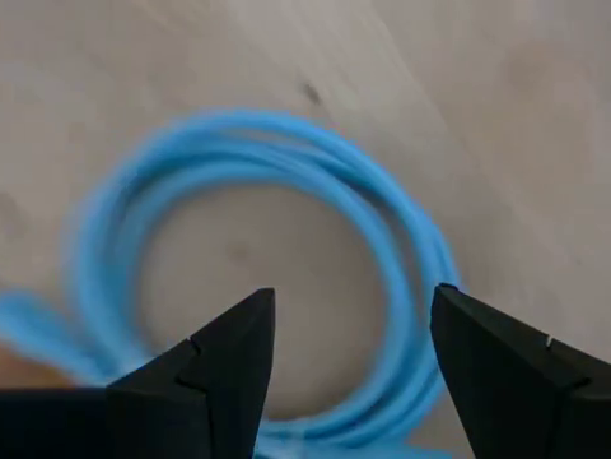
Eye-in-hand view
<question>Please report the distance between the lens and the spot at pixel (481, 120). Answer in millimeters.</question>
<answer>148 mm</answer>
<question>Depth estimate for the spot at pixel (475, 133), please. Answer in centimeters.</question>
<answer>14.8 cm</answer>
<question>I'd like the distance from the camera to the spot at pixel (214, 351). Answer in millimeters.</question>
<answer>69 mm</answer>
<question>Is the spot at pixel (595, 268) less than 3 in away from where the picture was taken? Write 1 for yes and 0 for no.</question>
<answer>0</answer>
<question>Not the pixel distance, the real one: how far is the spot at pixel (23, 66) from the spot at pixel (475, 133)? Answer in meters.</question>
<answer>0.179 m</answer>
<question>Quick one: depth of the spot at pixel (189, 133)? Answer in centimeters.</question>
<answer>15.0 cm</answer>
